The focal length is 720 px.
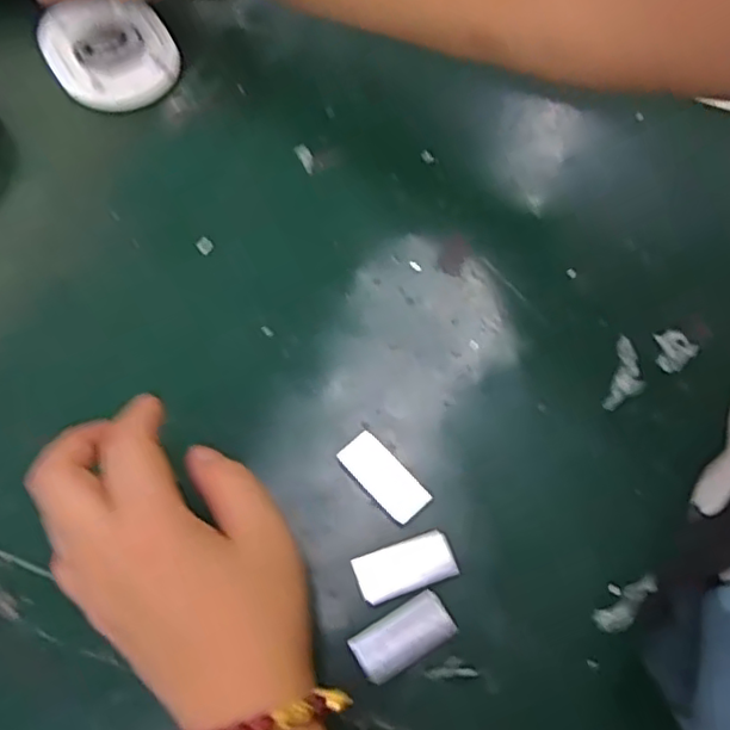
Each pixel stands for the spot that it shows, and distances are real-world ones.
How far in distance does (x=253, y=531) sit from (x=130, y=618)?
0.05m

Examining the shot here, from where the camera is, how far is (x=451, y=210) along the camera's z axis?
16.07 inches

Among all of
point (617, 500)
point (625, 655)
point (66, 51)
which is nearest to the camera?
point (625, 655)

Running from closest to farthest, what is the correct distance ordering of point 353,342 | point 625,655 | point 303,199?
point 625,655 < point 353,342 < point 303,199

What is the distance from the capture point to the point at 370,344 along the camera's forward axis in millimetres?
373

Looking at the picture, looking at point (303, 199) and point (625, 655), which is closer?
point (625, 655)

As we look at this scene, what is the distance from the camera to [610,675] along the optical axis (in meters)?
0.30

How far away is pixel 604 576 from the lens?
316mm

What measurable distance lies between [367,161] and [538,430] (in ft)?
0.61

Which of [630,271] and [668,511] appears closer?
[668,511]

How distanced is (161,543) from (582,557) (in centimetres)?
18.6

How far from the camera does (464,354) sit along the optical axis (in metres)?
0.37

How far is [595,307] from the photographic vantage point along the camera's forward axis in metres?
0.38

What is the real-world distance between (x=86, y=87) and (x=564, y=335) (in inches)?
12.39

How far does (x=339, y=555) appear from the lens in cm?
32.2

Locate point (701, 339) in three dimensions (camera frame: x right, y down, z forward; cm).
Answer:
(17.7, -1.3, 36.7)

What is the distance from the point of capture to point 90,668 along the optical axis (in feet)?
0.99

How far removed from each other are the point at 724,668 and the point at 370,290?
9.80 inches

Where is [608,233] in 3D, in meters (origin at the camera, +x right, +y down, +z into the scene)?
(0.136, -0.072, 0.397)

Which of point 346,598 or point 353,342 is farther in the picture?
point 353,342

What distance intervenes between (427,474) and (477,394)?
50mm

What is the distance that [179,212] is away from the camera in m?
0.41

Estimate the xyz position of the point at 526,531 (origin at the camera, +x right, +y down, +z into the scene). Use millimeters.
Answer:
(76, 78, 326)
